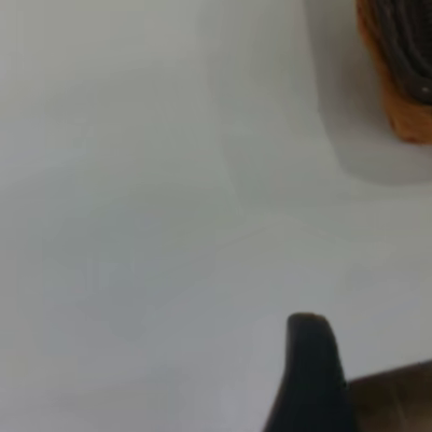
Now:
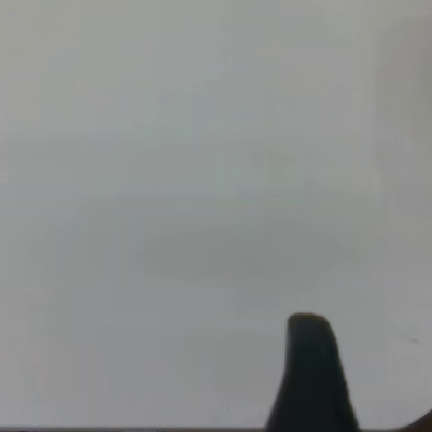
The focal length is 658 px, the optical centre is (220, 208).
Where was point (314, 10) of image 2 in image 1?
out of view
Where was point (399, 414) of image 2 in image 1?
hidden
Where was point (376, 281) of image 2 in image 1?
[245, 287]
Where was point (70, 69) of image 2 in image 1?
out of view
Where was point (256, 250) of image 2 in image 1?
[116, 282]
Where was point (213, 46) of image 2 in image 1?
[22, 57]
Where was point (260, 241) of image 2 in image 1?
[118, 272]
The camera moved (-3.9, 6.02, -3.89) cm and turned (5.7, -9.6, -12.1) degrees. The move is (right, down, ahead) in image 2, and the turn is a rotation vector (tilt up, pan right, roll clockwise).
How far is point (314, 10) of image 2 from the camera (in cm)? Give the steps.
Same point in image 1: out of view, so can't triangulate
Depth by eye: about 62.7 cm
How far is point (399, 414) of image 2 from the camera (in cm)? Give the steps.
Same point in image 1: hidden, so can't triangulate
Depth by eye: about 46.0 cm
